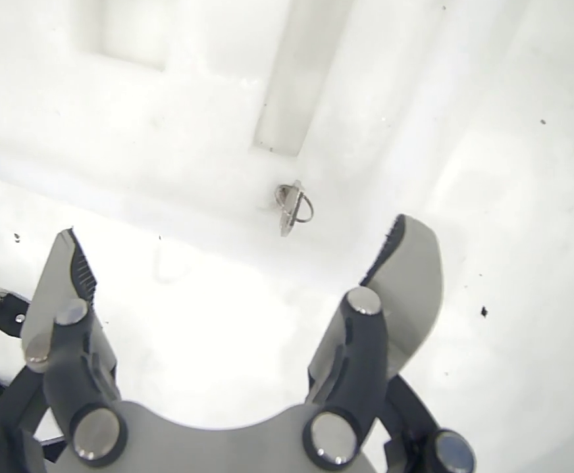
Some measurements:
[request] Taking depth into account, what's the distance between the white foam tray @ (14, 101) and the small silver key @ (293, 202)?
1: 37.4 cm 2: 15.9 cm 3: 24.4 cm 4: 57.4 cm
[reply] 2: 15.9 cm
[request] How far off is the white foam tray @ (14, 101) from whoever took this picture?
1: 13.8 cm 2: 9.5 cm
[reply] 1: 13.8 cm
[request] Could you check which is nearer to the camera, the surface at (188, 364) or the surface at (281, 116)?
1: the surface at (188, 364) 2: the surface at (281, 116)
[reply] 2: the surface at (281, 116)
